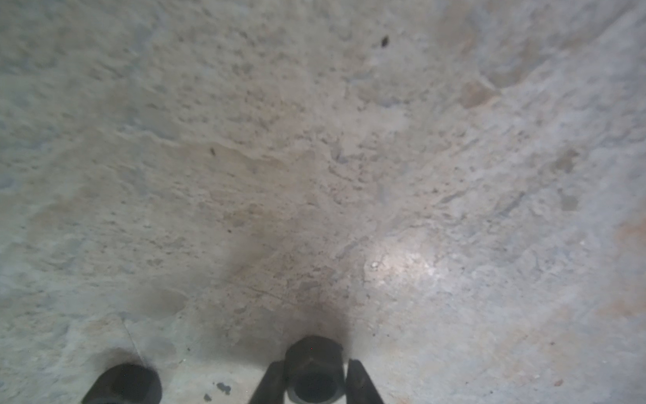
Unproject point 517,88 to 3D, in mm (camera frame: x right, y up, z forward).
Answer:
(50, 27, 71)

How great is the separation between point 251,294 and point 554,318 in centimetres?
11.2

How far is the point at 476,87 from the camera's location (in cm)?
7.0

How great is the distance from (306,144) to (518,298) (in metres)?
0.090

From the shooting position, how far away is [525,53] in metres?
0.068

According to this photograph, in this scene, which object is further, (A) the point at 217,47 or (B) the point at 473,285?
(B) the point at 473,285

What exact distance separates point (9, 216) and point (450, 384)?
16.1cm

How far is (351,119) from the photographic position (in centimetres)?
7.0

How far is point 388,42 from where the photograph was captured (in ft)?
0.214

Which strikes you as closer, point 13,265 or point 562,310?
point 13,265

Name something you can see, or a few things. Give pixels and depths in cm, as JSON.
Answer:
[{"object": "black hex nut", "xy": [314, 373], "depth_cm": 8.4}]

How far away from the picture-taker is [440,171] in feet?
0.250

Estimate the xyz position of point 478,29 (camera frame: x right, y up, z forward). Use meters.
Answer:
(0.037, 0.038, 0.066)

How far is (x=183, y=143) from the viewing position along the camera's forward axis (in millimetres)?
68

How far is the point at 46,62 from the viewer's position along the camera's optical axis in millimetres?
61

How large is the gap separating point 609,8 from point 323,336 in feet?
0.371

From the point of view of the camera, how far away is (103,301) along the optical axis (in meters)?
0.081
